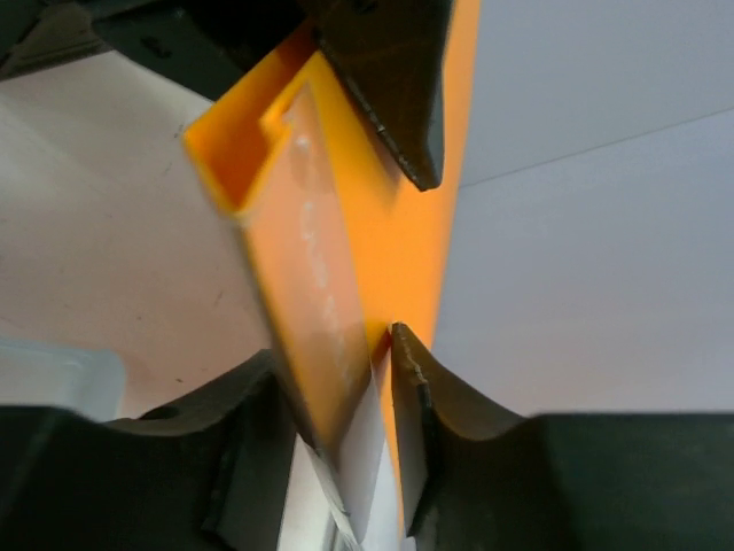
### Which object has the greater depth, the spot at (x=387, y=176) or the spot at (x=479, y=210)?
spot at (x=479, y=210)

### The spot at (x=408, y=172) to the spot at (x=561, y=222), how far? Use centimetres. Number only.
46.6

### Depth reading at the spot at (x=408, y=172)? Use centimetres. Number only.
12.3

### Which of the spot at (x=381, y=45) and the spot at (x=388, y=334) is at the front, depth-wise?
spot at (x=381, y=45)

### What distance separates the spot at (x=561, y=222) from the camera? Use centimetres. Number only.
53.2

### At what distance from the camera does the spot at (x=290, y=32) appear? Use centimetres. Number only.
8.4

